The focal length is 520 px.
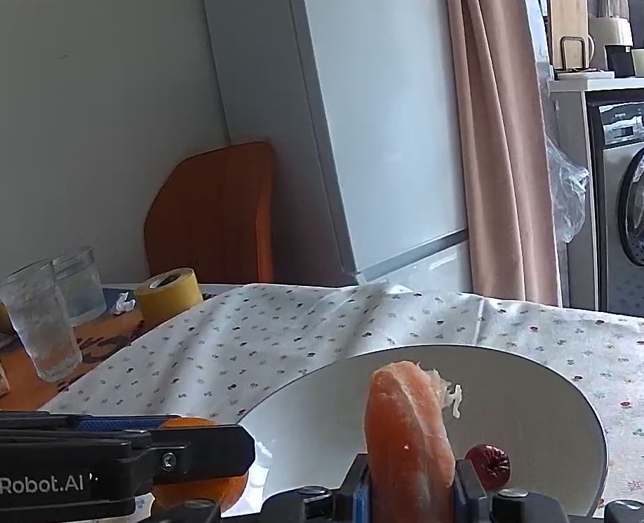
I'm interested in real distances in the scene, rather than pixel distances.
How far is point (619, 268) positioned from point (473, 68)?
894 millimetres

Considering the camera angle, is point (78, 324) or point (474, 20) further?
point (474, 20)

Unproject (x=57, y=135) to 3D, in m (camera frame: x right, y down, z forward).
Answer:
(-0.701, -0.348, 1.227)

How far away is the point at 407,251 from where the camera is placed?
1.15 m

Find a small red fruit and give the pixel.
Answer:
[487, 463]

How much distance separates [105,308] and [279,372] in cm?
43.0

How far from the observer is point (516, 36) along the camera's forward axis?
3.621 ft

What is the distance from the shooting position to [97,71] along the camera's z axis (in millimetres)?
1251

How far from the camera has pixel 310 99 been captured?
3.354 ft

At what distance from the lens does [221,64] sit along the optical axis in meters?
1.35

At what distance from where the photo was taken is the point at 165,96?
1357 mm

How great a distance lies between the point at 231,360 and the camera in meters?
0.47

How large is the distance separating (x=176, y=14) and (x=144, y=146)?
383 mm

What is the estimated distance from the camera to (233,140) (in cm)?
142.2

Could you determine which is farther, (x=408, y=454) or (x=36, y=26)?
(x=36, y=26)

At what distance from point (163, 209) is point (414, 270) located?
0.69 m

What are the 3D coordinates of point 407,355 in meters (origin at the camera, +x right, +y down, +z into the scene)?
(0.055, 0.060, 0.333)

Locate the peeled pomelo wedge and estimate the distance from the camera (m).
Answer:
[411,482], 0.110 m

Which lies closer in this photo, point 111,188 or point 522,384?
point 522,384
